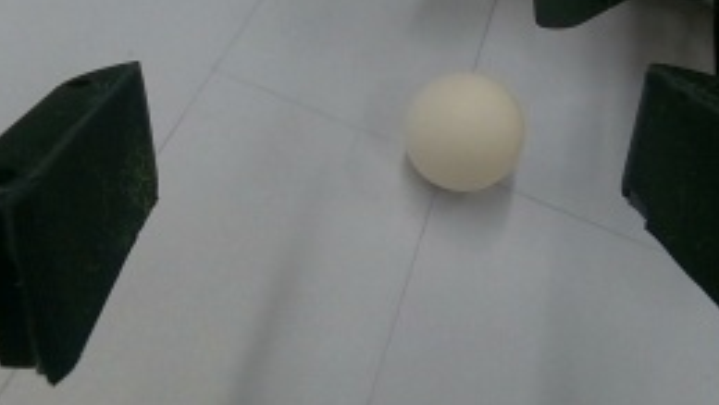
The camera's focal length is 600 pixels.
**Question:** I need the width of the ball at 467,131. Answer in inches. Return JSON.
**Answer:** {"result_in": 1.5}

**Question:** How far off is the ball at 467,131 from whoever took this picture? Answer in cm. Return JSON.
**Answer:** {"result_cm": 19.0}

